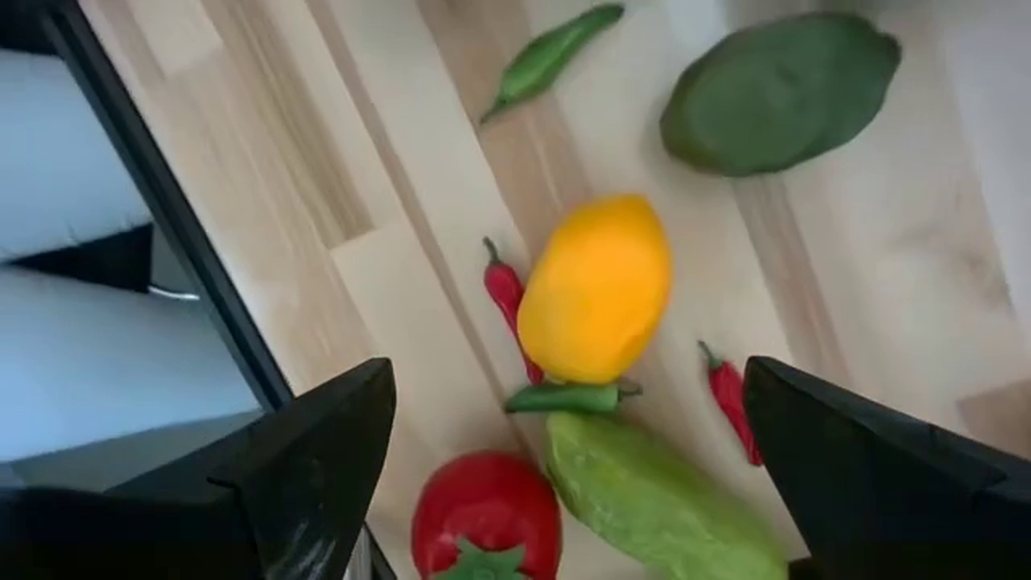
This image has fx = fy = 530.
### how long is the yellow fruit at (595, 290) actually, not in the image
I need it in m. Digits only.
0.075

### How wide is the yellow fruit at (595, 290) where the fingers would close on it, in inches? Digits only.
1.9

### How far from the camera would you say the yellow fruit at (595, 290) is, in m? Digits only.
0.186

